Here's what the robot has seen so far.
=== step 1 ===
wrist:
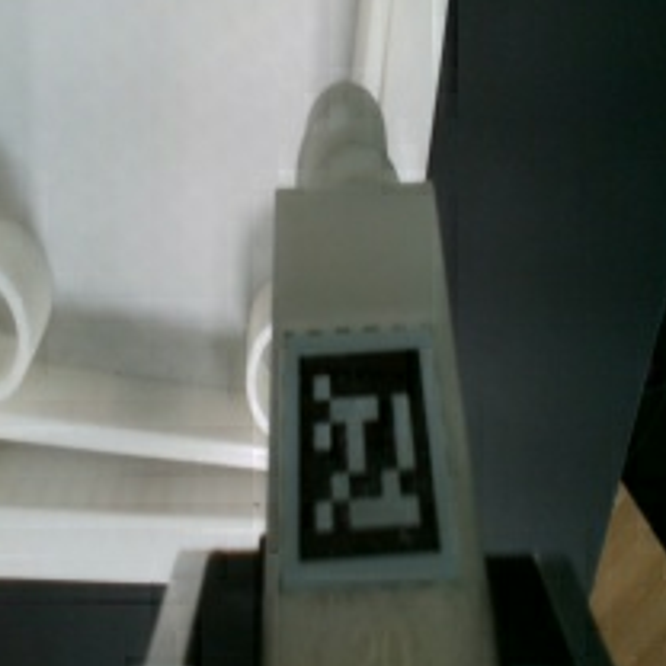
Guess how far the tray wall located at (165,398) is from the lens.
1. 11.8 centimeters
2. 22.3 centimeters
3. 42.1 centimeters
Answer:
2
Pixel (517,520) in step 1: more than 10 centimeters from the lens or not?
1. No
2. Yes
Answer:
2
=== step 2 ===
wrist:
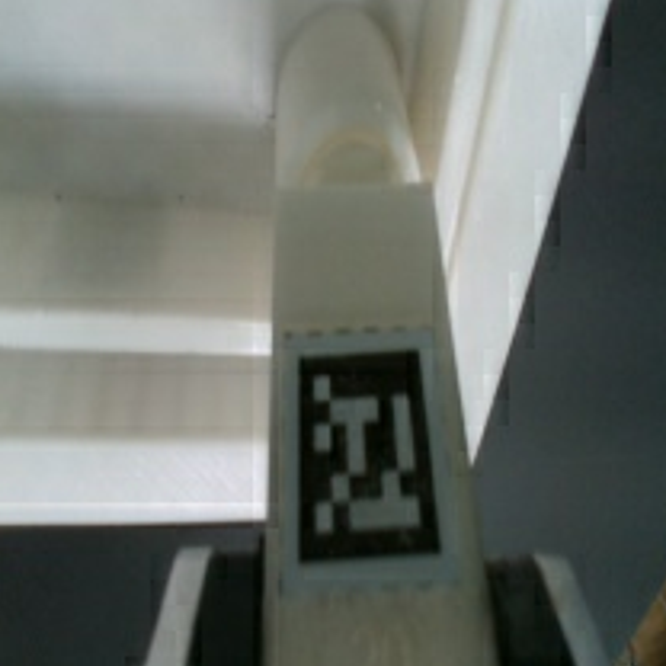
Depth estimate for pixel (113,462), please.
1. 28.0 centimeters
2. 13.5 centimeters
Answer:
2
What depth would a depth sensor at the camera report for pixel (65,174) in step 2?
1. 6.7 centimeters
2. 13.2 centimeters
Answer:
2
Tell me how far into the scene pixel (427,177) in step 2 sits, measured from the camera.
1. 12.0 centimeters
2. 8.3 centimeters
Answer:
1
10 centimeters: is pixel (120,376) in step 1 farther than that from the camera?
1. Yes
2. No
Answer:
1
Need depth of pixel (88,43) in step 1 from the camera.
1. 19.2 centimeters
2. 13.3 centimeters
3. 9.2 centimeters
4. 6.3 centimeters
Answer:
1
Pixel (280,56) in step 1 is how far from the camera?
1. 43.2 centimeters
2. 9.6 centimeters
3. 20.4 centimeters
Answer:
3
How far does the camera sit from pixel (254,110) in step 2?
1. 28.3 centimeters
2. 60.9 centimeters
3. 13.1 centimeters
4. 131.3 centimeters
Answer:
3
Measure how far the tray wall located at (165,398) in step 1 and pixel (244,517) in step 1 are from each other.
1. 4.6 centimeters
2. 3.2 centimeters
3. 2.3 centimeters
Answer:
1
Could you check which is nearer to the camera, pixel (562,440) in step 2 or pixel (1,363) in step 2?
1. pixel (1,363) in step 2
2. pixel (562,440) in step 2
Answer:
1
